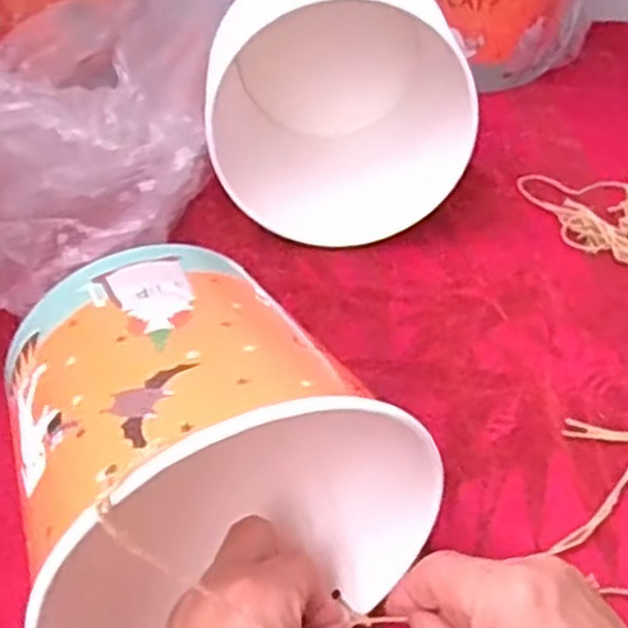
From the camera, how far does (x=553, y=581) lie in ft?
1.004

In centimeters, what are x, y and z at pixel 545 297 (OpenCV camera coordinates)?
(15.4, -1.1, 53.4)

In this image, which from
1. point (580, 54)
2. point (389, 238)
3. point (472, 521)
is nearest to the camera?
point (472, 521)

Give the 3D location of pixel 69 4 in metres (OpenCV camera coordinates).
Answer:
(-0.180, -0.228, 0.611)

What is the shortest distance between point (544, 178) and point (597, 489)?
0.908 ft

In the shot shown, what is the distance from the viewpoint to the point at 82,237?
50.4cm

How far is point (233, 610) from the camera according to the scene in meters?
0.292

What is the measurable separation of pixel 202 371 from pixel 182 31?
0.407 m

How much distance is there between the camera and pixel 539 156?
65.6 cm

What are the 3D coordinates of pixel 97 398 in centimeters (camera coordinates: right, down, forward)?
(-7.7, 3.0, 28.8)

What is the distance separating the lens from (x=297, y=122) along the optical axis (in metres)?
0.615

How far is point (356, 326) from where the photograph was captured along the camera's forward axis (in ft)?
1.700

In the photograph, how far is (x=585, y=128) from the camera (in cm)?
69.8

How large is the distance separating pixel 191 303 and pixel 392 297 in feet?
0.764

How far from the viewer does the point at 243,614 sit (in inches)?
11.39

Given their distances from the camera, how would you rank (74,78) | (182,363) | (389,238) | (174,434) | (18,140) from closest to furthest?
(174,434) → (182,363) → (18,140) → (389,238) → (74,78)

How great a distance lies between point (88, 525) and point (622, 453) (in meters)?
0.312

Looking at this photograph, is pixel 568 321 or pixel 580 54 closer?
pixel 568 321

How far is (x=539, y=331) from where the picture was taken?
0.513 m

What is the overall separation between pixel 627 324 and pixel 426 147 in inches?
7.14

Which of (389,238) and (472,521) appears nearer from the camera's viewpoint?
(472,521)

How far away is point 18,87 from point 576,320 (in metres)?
0.367

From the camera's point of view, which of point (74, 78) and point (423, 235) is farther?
point (74, 78)
